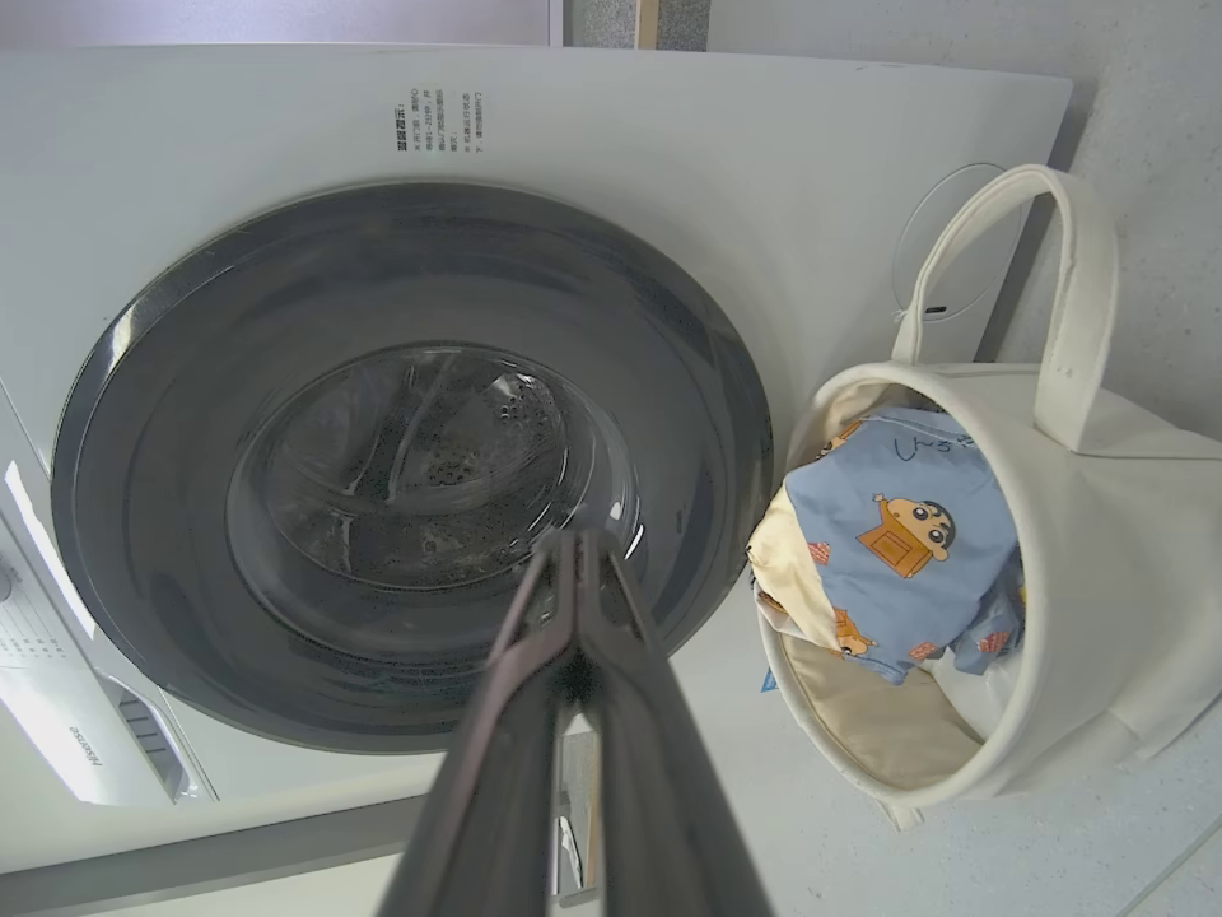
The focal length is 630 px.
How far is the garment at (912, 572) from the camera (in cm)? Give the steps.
Actual span ~ 17.0 cm
Endpoints: (824, 456), (983, 666)
Apparent span = sqrt((983 - 824)**2 + (666 - 456)**2) = 263 px
Distance = focal length * actual span / apparent span = 630 * 17.0 / 263 = 40.7 cm
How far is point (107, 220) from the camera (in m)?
0.33
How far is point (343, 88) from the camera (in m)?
0.32
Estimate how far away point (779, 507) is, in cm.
45.4
